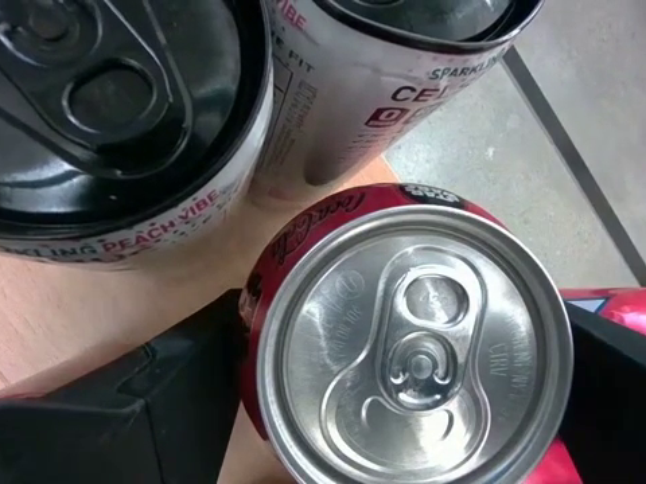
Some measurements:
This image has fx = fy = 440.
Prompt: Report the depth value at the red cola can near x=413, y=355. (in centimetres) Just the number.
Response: 7.3

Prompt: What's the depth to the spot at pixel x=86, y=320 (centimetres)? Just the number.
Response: 19.4

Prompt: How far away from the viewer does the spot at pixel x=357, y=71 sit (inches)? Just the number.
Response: 2.9

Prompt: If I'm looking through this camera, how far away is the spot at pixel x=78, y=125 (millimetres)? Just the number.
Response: 56

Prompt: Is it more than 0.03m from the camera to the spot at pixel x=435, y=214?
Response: yes

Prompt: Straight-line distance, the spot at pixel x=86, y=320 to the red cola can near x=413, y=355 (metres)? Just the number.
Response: 0.168

